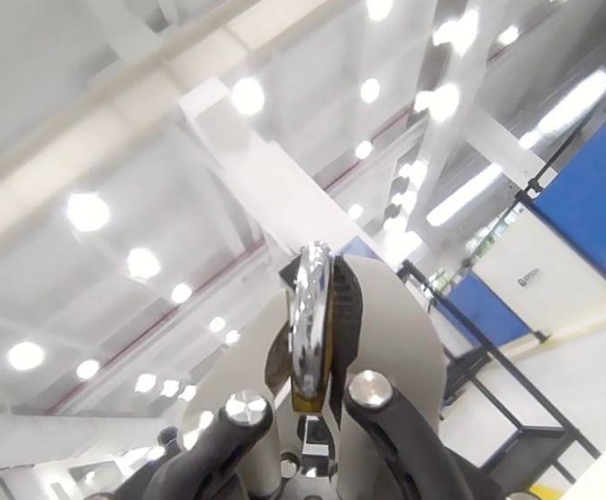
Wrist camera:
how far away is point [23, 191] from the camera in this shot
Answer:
3.25 m
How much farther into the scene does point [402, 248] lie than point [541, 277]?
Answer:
3.47 m
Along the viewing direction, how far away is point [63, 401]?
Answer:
5.65 m
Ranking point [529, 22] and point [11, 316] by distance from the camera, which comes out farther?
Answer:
point [529, 22]
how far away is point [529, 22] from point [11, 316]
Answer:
6.78 m
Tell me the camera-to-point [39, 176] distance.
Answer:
3.28 m
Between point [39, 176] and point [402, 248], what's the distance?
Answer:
5.00 m
